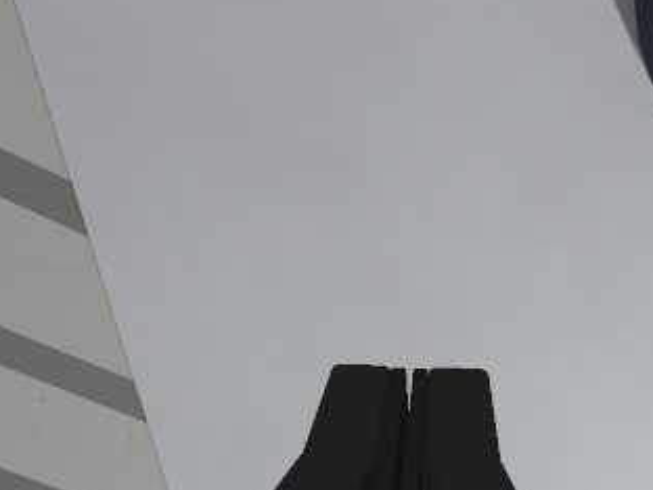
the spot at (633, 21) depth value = 16.9cm
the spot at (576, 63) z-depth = 17.5cm
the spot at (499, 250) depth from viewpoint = 19.8cm
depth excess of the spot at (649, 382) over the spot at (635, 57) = 3.9cm
